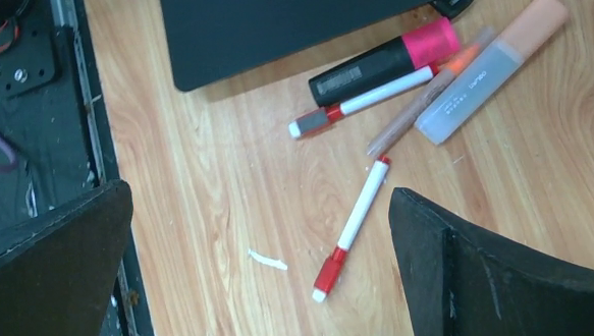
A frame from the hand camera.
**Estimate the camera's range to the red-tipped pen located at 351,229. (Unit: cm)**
31

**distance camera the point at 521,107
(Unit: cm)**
30

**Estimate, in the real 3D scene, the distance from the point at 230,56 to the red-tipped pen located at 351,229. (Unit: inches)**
6

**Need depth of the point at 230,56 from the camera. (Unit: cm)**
32

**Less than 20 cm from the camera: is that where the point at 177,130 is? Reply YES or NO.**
NO.

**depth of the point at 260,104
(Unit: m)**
0.34

